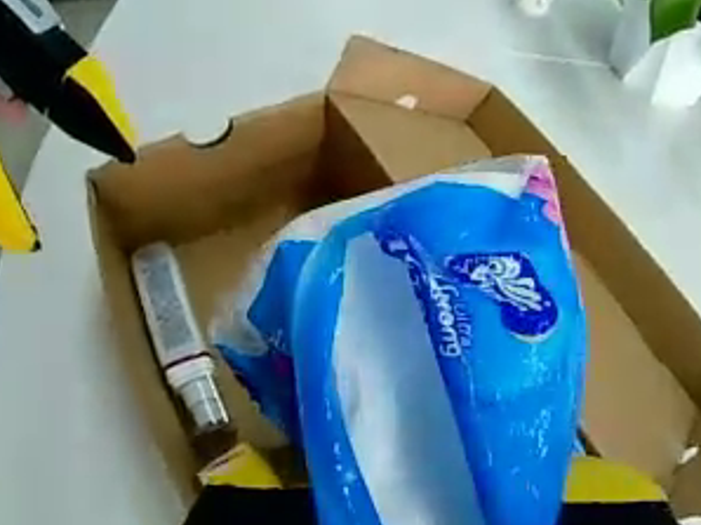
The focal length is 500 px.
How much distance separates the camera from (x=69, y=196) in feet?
1.114

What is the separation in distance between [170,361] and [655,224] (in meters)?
0.392

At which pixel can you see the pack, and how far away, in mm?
(429, 434), 76 mm

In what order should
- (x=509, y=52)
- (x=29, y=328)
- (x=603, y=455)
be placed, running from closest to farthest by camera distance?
(x=603, y=455) < (x=29, y=328) < (x=509, y=52)

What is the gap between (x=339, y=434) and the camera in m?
0.077

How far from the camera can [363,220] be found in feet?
0.308

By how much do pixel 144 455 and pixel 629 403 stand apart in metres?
0.264

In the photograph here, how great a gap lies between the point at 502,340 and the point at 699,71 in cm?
54.7

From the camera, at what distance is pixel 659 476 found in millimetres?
188

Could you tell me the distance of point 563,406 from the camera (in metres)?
0.077

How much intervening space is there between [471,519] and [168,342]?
22.3cm

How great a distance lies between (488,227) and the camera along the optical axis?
9.0 cm

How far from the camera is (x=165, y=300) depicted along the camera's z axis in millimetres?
271

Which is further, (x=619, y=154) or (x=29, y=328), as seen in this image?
(x=619, y=154)

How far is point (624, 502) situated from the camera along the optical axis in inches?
2.91

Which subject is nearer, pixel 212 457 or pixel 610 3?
pixel 212 457

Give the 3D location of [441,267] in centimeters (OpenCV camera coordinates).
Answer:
(1.6, 0.1, 8.6)

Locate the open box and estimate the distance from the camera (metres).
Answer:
(652,363), 0.271 metres

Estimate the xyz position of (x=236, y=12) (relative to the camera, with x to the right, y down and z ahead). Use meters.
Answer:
(-0.136, -0.269, 0.491)
